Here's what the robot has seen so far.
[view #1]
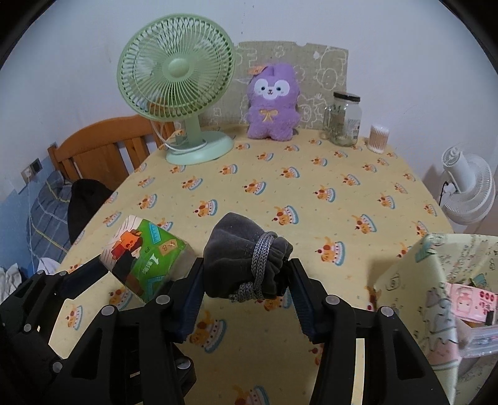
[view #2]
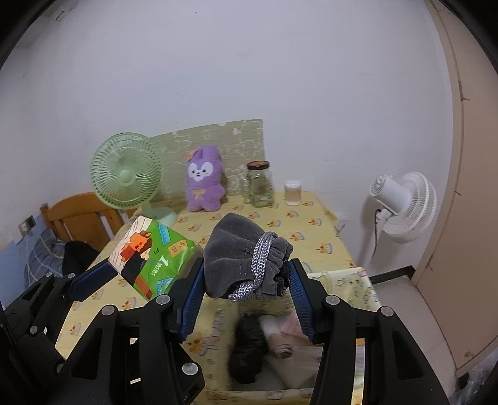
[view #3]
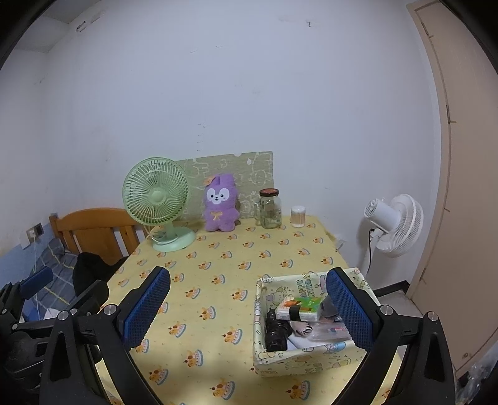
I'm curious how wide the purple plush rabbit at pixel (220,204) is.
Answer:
Approx. 12.5 cm
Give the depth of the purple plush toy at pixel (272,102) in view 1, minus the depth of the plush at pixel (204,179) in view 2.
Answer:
-19.8 cm
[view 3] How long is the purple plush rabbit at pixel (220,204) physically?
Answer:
Approx. 22.3 cm
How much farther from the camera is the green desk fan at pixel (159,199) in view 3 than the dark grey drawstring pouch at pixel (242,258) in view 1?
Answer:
41.2 cm
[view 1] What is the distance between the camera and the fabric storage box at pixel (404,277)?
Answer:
Approx. 10.9 cm
